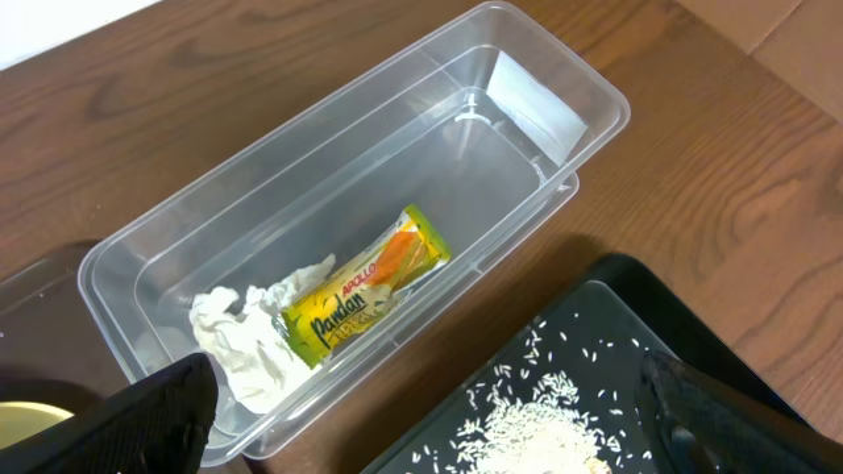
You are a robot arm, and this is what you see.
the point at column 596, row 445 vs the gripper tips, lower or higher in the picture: Lower
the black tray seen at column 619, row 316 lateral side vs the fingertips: Right
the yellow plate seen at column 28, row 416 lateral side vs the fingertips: Left
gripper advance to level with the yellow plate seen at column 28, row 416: 12 cm
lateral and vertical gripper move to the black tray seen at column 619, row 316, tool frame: Right by 15 cm; down by 12 cm
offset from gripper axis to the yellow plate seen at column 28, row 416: Left by 24 cm; down by 14 cm
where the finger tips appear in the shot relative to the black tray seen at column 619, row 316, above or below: Below
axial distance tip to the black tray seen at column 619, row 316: 19 cm
